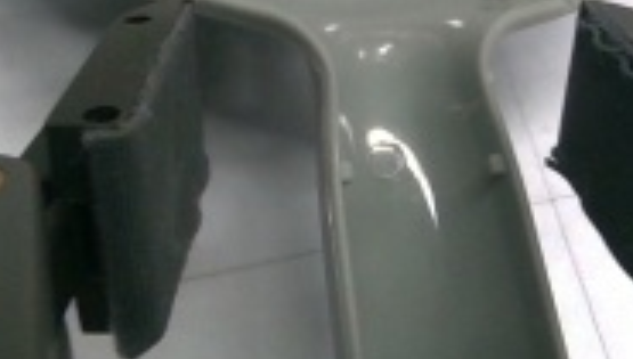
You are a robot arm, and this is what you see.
The distance between the camera and the dustpan handle at 436,282 comes out to 3.2 inches.
Looking through the camera, the surface at 597,46 is about 3.5 inches away.
The distance from the camera to the surface at 83,111 is 2.8 inches.
The image puts the surface at 80,5 at a depth of 5.1 inches.
The camera sees the surface at 141,203 at a depth of 2.8 inches.
